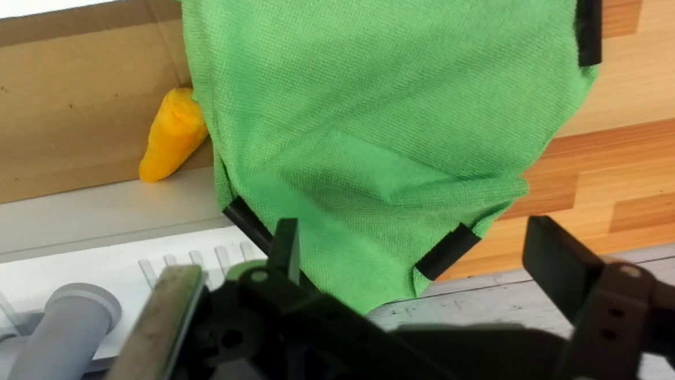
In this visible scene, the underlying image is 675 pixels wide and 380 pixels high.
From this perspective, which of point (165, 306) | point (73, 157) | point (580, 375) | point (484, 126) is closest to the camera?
point (580, 375)

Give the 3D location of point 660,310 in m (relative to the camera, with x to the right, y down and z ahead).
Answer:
(0.085, 0.032, 0.109)

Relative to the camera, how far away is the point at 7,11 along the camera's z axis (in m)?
0.24

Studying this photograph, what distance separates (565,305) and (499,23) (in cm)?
16.8

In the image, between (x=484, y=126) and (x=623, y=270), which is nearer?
(x=623, y=270)

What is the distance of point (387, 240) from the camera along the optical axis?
297 mm

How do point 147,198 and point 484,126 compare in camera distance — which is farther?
point 147,198

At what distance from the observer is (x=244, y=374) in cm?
34.4

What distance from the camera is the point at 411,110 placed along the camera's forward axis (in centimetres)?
26.0

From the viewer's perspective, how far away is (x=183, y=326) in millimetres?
94

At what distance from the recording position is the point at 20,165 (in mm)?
374

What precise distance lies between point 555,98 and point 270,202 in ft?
0.63

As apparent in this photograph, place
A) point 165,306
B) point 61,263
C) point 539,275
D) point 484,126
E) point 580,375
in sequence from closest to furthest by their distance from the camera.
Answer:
point 580,375 → point 165,306 → point 539,275 → point 484,126 → point 61,263

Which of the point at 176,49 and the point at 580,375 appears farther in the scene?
the point at 176,49

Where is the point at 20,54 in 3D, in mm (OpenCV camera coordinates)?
(-242, -104, 323)

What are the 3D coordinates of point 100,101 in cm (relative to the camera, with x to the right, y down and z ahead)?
(-19.6, -7.3, 34.9)

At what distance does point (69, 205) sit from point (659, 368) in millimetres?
454

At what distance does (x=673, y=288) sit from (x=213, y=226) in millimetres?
266

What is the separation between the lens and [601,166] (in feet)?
0.98

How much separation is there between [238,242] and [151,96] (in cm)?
14.7

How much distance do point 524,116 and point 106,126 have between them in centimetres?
33.0

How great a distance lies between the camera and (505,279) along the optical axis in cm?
34.5

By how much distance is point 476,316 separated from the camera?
33.0 centimetres
